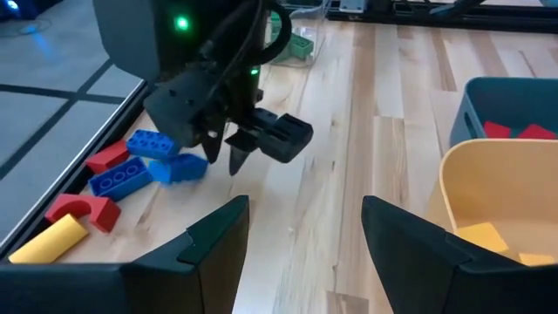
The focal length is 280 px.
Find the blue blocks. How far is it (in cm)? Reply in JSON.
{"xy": [140, 164], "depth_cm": 35.6}
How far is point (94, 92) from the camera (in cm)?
184.7
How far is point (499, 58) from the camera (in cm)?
50.3
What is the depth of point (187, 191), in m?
0.348
